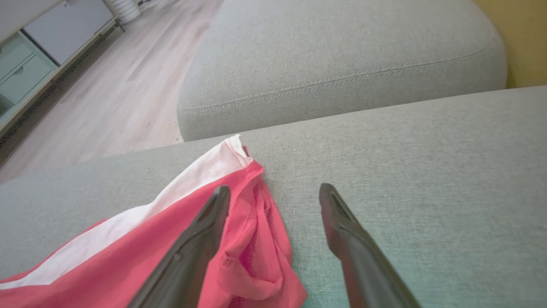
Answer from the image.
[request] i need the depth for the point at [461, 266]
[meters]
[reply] The camera is 0.117 m from the point at [461, 266].
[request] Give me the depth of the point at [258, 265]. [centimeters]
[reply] 14.2 cm or so.
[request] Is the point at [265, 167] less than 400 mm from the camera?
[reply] Yes
